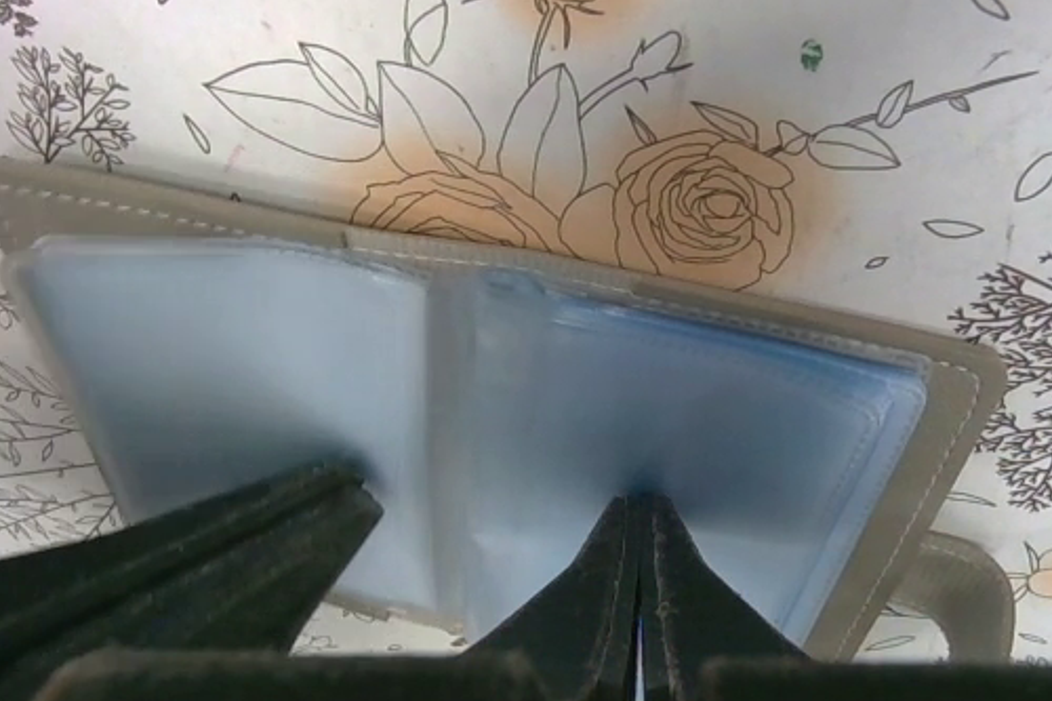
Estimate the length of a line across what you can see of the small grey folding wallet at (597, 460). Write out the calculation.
Physical span ≈ 17.0 cm
Edge pixels: (52, 362), (932, 521)
Span in pixels = √((932 − 52)² + (521 − 362)²) = 894 px
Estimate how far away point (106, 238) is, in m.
0.137
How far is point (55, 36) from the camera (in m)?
0.116
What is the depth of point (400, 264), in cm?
12.9
